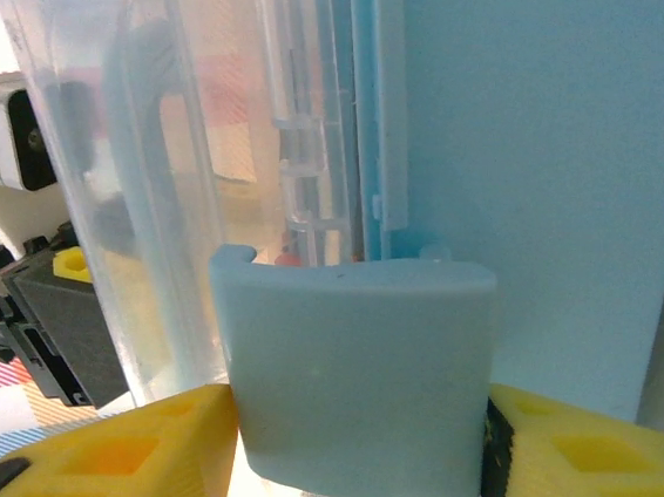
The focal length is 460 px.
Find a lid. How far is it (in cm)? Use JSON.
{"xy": [198, 127], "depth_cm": 8.7}
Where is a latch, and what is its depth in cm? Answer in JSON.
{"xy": [357, 349], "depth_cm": 7.4}
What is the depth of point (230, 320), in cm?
8.0
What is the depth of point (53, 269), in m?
0.163
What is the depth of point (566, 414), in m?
0.074
